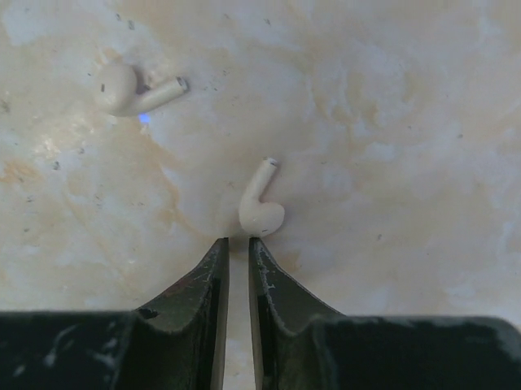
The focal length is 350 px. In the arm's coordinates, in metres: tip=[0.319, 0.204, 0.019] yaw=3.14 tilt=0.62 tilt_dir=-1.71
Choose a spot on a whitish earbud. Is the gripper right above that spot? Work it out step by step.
Whitish earbud: pixel (120, 101)
Where the gripper would land: (238, 242)
Offset right in the picture ≈ -0.042 m
Offset up in the picture ≈ 0.059 m
Picture right, in the arm's axes = (cos(yaw), sin(yaw)) = (cos(3.14), sin(3.14)) = (-1.000, 0.002)
Picture up, in the arm's axes = (-sin(yaw), cos(yaw)) = (-0.002, -1.000)
Move = offset right × picture right + offset up × picture up = -0.042 × (-1.000, 0.002) + 0.059 × (-0.002, -1.000) = (0.042, -0.059) m
Goal = tip + move = (0.319, 0.204) + (0.042, -0.059) = (0.361, 0.145) m
Distance to move = √(0.042² + (-0.059)²) = 0.072 m
Lined up (within 0.02 m)? 0.072 ≥ 0.02, so no
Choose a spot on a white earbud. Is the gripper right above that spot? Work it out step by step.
White earbud: pixel (261, 215)
Where the gripper would land: (238, 242)
Offset right in the picture ≈ 0.010 m
Offset up in the picture ≈ 0.013 m
Picture right, in the arm's axes = (cos(yaw), sin(yaw)) = (cos(3.14), sin(3.14)) = (-1.000, 0.002)
Picture up, in the arm's axes = (-sin(yaw), cos(yaw)) = (-0.002, -1.000)
Move = offset right × picture right + offset up × picture up = 0.010 × (-1.000, 0.002) + 0.013 × (-0.002, -1.000) = (-0.010, -0.013) m
Goal = tip + move = (0.319, 0.204) + (-0.010, -0.013) = (0.309, 0.191) m
Distance to move = √((-0.010)² + (-0.013)²) = 0.016 m
Lined up (within 0.02 m)? 0.016 < 0.02, so yes
